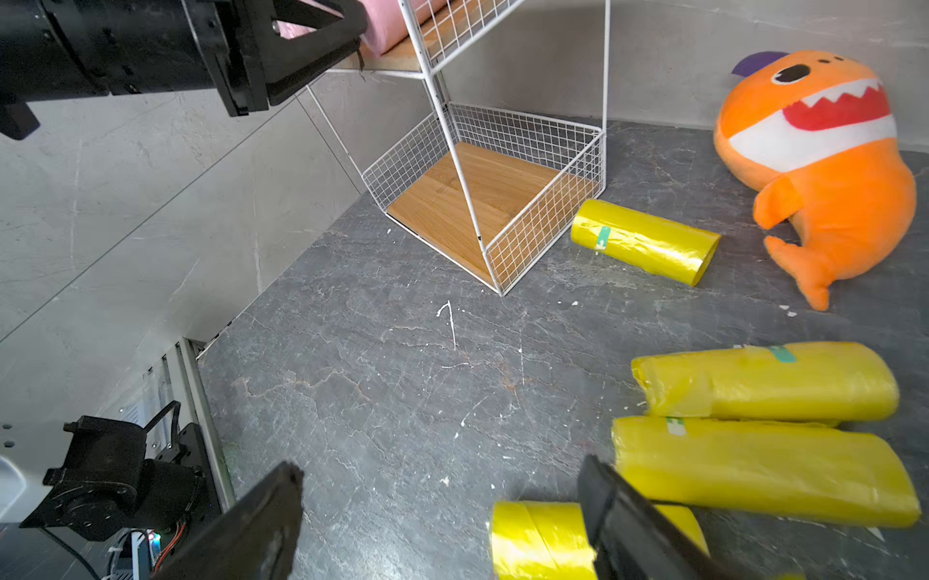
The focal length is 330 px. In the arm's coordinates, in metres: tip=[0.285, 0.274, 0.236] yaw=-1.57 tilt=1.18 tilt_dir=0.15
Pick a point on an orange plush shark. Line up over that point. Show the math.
Orange plush shark: pixel (824, 165)
Spot straight below the gripper: (537, 537)
Gap right in the picture ≈ 0.281 m
Gap up in the picture ≈ 0.233 m
Picture right, in the arm's axes = (cos(yaw), sin(yaw)) = (cos(-1.57), sin(-1.57)) = (0.001, -1.000)
Picture up, in the arm's axes = (-sin(yaw), cos(yaw)) = (1.000, 0.001)
Move = gap right * picture right + gap up * picture up = 0.281 * (0.001, -1.000) + 0.233 * (1.000, 0.001) = (0.233, -0.281) m
Target = tip + move = (0.285, 0.274) + (0.233, -0.281) = (0.518, -0.007) m
Distance to move = sqrt(0.233^2 + (-0.281)^2) = 0.365 m
Already lined up (within 0.02 m)? 0.365 >= 0.02, so no
